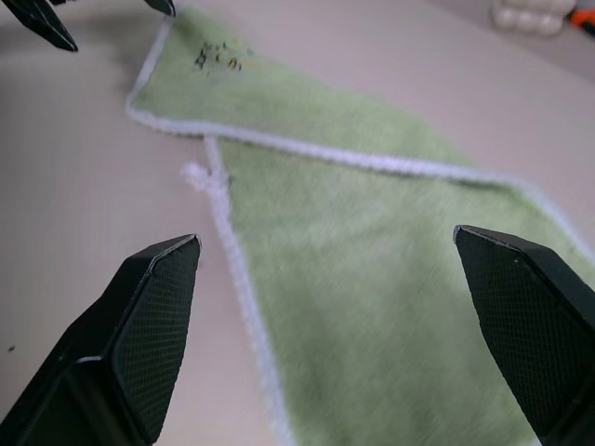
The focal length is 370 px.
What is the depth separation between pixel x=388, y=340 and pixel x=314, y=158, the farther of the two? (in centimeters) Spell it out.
nine centimetres
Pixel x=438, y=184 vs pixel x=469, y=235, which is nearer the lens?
pixel x=469, y=235
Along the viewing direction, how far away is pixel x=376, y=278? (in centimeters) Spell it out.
twenty-one centimetres
